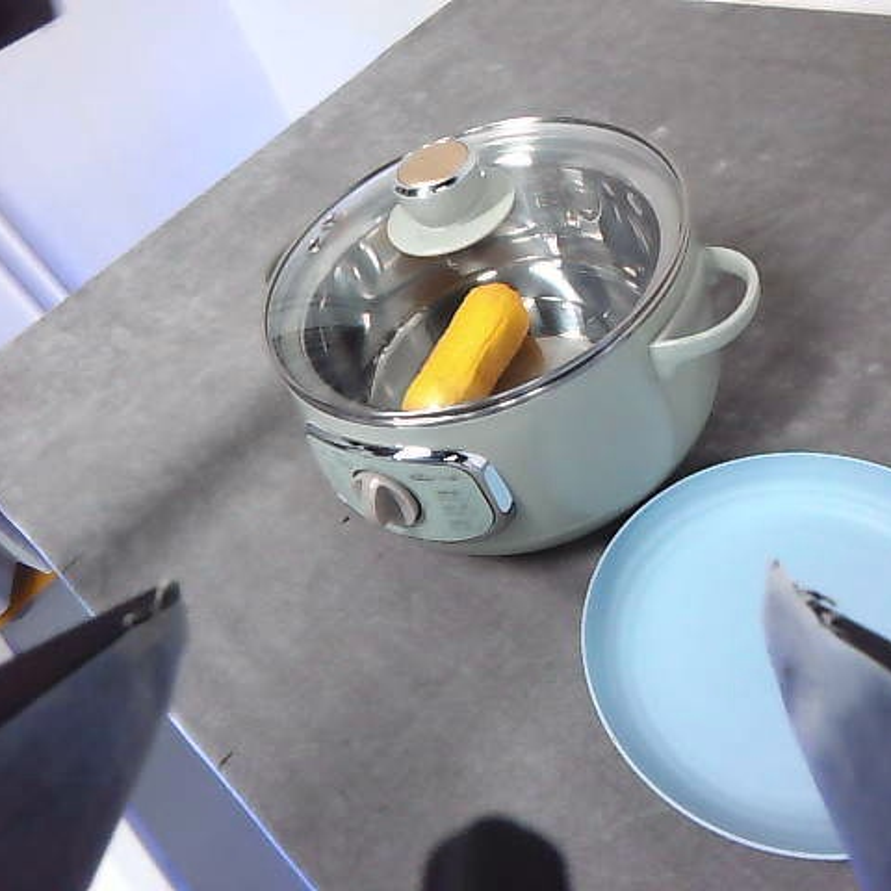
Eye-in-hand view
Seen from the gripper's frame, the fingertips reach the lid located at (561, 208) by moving two inches to the right, one inch up and seventeen inches forward.
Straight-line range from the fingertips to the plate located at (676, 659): twelve inches.
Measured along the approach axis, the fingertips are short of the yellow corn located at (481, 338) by fourteen inches.
